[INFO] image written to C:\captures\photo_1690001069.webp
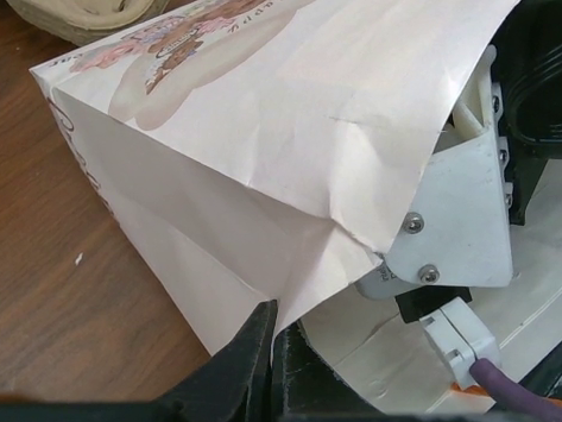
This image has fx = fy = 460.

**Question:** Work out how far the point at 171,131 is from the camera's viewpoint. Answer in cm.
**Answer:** 15.5 cm

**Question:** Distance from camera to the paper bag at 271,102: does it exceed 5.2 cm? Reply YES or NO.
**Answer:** YES

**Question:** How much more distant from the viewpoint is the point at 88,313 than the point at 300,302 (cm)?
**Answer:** 20.9 cm

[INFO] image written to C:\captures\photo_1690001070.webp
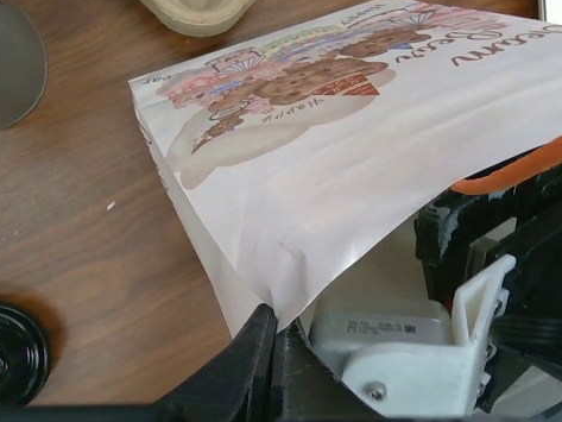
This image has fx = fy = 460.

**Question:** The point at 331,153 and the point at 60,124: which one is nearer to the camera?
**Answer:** the point at 331,153

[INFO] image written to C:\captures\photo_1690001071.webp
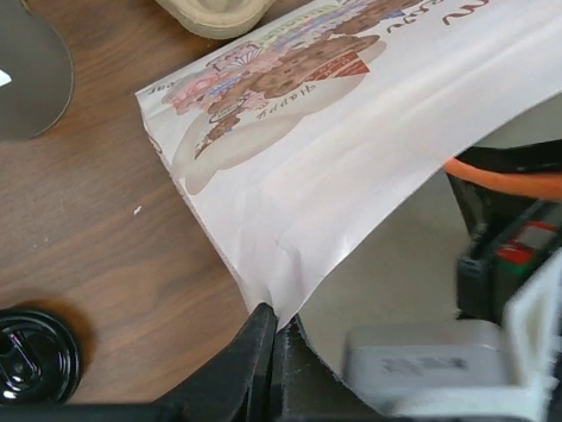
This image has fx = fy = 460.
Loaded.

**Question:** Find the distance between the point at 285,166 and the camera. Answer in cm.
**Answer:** 16.1 cm

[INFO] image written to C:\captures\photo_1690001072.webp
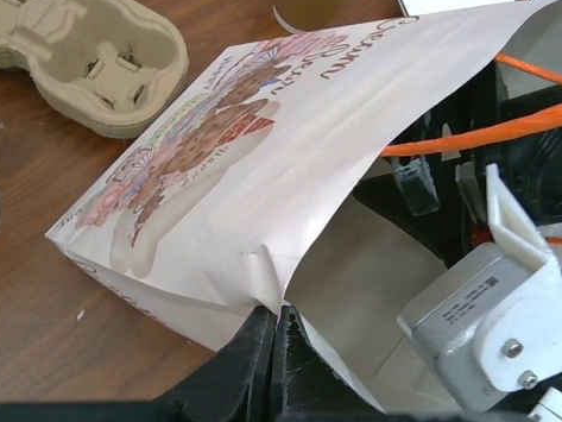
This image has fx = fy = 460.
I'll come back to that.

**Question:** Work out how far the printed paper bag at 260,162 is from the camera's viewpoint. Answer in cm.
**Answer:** 17.9 cm

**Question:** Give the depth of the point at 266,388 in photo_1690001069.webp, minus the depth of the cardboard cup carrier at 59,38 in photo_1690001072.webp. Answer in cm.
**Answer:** -28.4 cm

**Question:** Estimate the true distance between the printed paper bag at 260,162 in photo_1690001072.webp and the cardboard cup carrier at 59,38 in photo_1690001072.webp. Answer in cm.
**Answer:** 27.3 cm

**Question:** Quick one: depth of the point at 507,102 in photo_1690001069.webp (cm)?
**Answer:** 14.5 cm

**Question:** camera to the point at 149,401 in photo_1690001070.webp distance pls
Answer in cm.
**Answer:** 39.4 cm

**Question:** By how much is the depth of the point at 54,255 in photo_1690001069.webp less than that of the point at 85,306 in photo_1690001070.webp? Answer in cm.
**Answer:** 5.3 cm

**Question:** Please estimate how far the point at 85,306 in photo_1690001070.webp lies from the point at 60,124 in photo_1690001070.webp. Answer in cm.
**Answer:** 14.6 cm

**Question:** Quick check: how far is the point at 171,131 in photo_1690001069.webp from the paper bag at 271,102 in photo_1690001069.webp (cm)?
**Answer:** 4.3 cm

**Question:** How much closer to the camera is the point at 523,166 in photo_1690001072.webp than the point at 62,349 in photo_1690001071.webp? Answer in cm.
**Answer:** 18.2 cm

